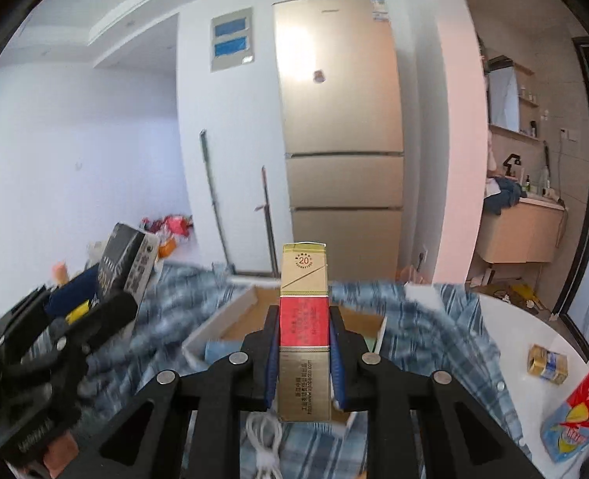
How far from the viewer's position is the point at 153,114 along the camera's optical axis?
2570 millimetres

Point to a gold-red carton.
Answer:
(304,333)

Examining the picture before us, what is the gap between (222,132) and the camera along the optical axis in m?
1.520

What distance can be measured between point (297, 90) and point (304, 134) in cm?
20.9

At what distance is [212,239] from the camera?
6.153 ft

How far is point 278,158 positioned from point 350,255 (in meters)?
0.820

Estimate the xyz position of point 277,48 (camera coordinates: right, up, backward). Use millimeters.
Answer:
(-80, 856, -820)

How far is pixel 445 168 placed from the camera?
99.1 cm

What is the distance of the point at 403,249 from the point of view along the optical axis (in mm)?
1622

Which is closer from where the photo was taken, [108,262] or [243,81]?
[108,262]

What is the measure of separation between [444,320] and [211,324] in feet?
1.139

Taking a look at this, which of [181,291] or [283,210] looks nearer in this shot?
[181,291]

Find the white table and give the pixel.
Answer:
[515, 341]

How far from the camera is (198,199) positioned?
5.769 feet

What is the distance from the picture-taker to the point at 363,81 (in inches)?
32.39

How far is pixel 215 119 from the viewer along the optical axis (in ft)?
4.888

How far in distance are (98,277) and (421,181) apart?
162.8 cm

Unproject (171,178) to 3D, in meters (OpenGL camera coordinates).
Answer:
(-1.790, 0.893, -3.081)

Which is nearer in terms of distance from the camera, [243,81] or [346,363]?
[346,363]
